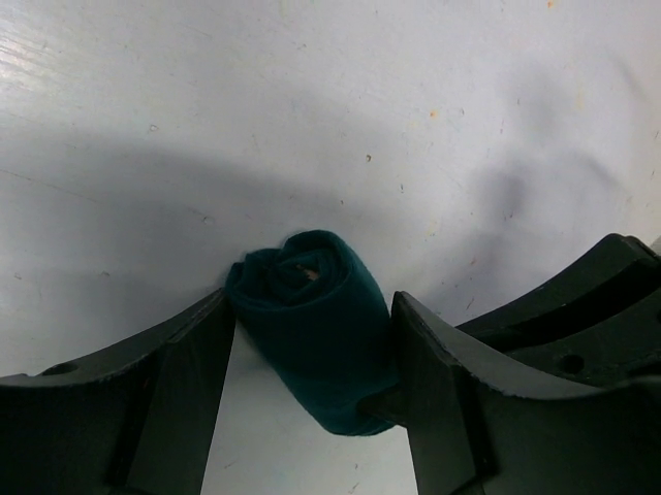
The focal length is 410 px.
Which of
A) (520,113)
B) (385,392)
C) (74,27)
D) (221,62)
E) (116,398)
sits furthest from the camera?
(520,113)

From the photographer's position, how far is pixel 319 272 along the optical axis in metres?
0.15

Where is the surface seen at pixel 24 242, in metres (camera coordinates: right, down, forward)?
(-0.087, -0.002, 0.114)

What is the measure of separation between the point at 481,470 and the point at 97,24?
5.60 inches

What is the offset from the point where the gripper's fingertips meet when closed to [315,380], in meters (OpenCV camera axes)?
(0.001, 0.031, 0.002)

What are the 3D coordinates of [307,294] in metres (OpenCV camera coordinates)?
(-0.008, 0.016, 0.146)

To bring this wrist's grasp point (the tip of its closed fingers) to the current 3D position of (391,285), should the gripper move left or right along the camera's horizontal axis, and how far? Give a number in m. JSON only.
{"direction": "right", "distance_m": 0.038}

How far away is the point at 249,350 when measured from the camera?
0.17 m

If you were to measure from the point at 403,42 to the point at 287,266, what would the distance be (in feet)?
0.36

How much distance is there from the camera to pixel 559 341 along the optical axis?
0.484 feet

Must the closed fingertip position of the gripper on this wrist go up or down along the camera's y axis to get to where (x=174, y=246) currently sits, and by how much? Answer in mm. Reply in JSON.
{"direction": "up", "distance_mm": 19}

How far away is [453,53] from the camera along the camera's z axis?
7.53 inches

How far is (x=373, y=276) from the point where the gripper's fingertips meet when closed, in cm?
5.2

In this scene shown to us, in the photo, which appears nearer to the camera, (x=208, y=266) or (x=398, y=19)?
(x=208, y=266)

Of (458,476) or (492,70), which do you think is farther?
(492,70)

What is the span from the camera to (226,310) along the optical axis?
0.448 ft

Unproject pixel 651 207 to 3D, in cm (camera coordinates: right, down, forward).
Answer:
(31.2, -4.1, 38.7)

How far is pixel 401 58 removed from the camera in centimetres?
17.4

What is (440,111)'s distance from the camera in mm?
195

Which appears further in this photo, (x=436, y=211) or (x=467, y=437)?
(x=436, y=211)

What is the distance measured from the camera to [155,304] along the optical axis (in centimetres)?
13.9

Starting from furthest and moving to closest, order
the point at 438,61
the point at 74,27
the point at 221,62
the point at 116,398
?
the point at 438,61 > the point at 221,62 > the point at 74,27 > the point at 116,398

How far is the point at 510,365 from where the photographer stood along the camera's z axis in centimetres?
8.2

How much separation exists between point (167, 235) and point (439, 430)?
0.337 feet

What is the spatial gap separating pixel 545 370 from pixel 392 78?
0.431ft

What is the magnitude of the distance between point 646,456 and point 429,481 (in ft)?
0.23

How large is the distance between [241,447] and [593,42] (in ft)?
1.03
